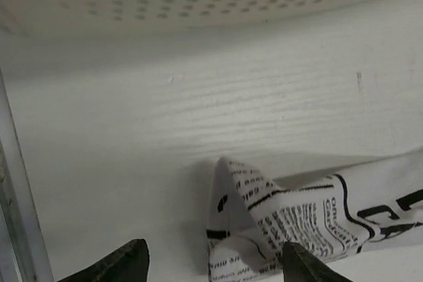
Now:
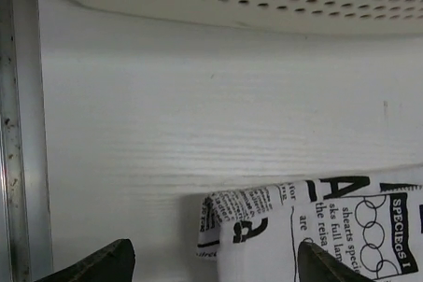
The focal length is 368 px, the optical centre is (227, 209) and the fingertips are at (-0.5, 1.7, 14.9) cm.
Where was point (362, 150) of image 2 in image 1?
[337, 128]
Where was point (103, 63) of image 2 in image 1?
[63, 85]
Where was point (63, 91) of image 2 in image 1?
[32, 118]
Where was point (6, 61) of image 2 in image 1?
out of view
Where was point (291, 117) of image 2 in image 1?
[259, 106]
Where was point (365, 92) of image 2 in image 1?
[336, 67]
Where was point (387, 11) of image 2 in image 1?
out of view
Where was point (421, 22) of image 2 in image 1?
out of view
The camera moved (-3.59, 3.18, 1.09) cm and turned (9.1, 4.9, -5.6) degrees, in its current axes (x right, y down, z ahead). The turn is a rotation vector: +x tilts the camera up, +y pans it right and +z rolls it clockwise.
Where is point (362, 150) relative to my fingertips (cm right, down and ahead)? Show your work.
Match in image 1: (337, 128)
Lens distortion: small
Without the rotation = (337, 128) rotated by (-9.1, -4.9, 5.6) degrees = (306, 198)
Disparity in x = 306 - 362 = -56 px
Pixels from centre = 306 - 227 = 79 px
Depth = (focal length * move right - pixels from centre * move ahead) / disparity = (368 * (-3.59) - 79 * 1.09) / (-56) = (-1321.12 - 86.11) / (-56) = -1407.23 / (-56) = 25.1 cm
Right of the camera = (x - centre x) * depth / focal length = (362 - 227) * 25.1 / 368 = 9.2 cm
Down from the camera = (y - centre y) * depth / focal length = (150 - 209) * 25.1 / 368 = -4.0 cm
From the fingertips = (right, down, depth) - fingertips = (9.2, -4.0, 25.1) - (-0.5, 1.7, 14.9) = (9.7, -5.7, 10.2) cm
Between the fingers? no
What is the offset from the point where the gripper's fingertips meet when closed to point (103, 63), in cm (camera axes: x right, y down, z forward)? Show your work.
Match in image 1: (63, 85)
Lens distortion: small
Without the rotation = (63, 85) rotated by (-9.1, -4.9, 5.6) degrees = (42, 127)
Disparity in y = 127 - 63 = 64 px
Pixels from centre = 127 - 209 = -82 px
Depth = (focal length * move down - pixels from centre * move ahead) / disparity = (368 * 3.18 - (-82) * 1.09) / 64 = (1170.24 - (-89.38)) / 64 = 1259.62 / 64 = 19.7 cm
Right of the camera = (x - centre x) * depth / focal length = (103 - 227) * 19.7 / 368 = -6.6 cm
Down from the camera = (y - centre y) * depth / focal length = (63 - 209) * 19.7 / 368 = -7.8 cm
From the fingertips = (right, down, depth) - fingertips = (-6.6, -7.8, 19.7) - (-0.5, 1.7, 14.9) = (-6.1, -9.5, 4.8) cm
Between the fingers? no
